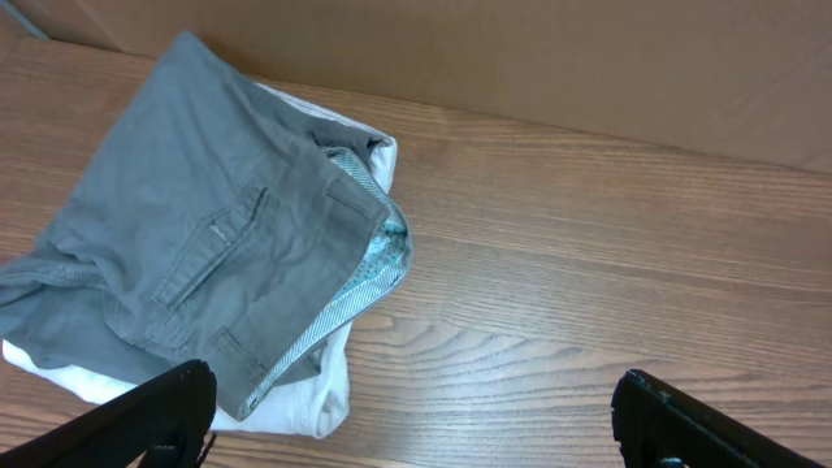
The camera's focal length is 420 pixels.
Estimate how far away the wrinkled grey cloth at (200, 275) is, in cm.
35.1
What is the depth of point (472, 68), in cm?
42.7
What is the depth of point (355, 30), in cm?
40.0
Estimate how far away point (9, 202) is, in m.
0.417
